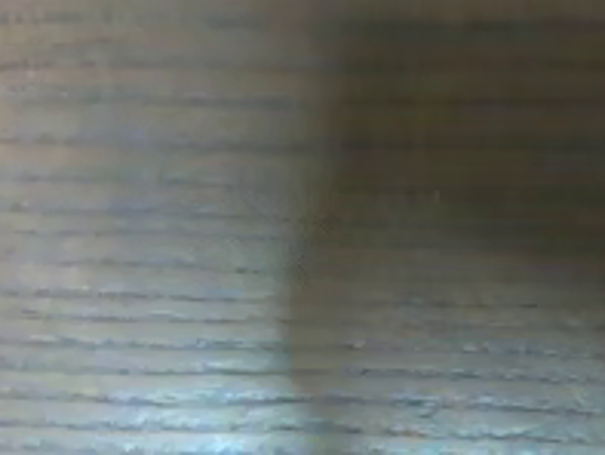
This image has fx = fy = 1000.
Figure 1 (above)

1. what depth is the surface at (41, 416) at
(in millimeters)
155
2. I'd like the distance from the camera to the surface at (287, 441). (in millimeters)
145
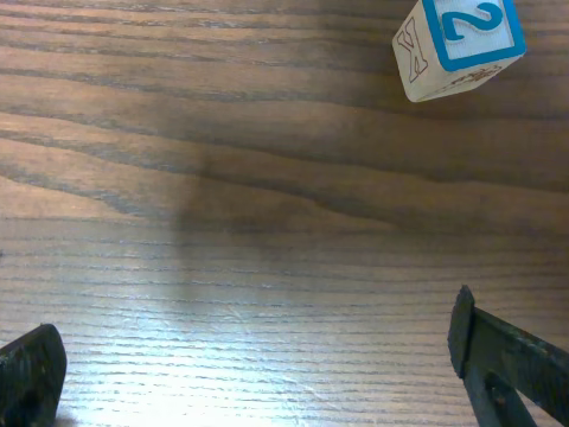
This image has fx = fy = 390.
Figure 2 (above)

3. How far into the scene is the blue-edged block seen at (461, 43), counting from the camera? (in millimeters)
135
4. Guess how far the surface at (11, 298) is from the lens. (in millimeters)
148
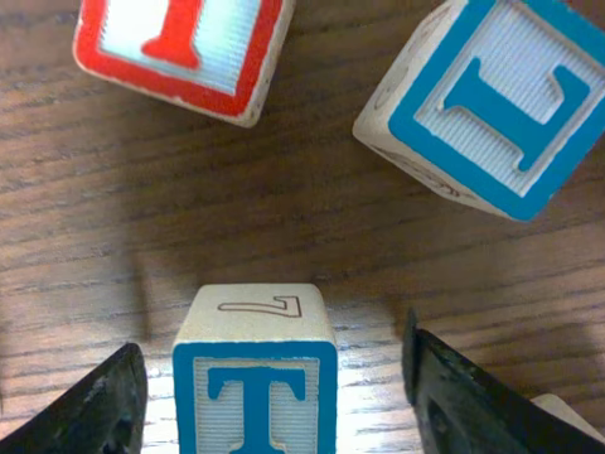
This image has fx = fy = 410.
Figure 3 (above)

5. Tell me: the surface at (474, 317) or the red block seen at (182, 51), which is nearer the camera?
red block seen at (182, 51)
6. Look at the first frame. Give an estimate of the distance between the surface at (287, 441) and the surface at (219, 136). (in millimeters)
44
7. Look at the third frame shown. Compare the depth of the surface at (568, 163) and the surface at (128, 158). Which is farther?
surface at (128, 158)
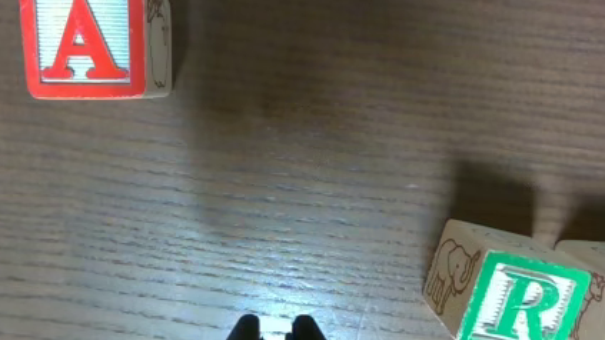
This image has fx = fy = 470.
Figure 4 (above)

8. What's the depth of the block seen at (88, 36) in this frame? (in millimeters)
109
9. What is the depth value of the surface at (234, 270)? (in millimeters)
153
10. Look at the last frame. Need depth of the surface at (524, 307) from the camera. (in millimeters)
128
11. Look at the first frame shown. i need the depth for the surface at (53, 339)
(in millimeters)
154
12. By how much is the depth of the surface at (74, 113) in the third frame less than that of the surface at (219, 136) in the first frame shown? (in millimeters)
56
